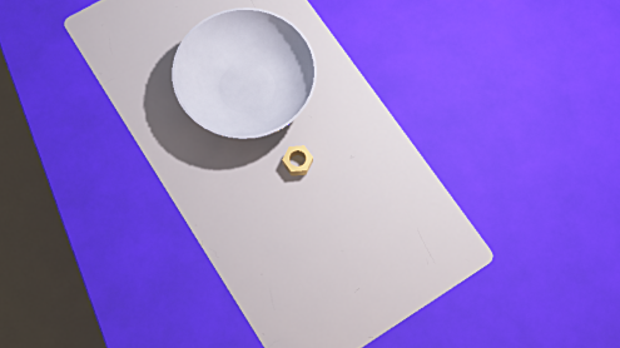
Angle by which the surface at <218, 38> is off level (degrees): 47
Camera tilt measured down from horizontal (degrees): 70
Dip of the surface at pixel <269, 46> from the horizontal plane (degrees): 37
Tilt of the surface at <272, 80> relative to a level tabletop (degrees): 2
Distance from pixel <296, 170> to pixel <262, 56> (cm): 16
